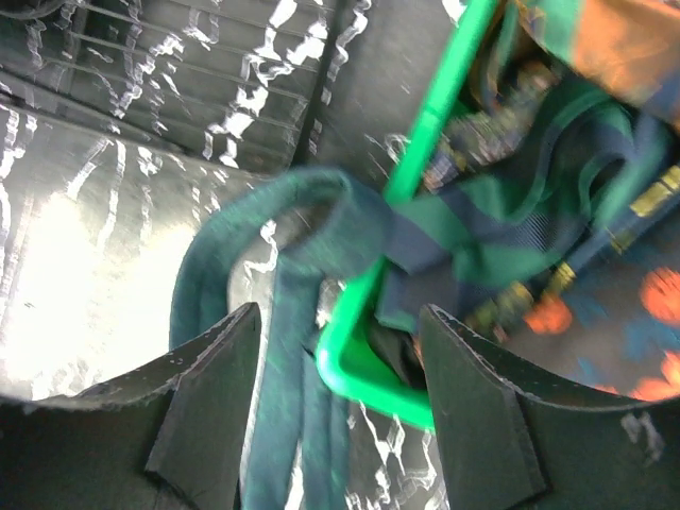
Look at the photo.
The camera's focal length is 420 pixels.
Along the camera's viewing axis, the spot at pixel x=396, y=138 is 26.3 centimetres out.
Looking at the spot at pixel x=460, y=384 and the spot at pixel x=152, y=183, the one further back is the spot at pixel x=152, y=183.
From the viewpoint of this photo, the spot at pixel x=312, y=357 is 27.0 centimetres away.
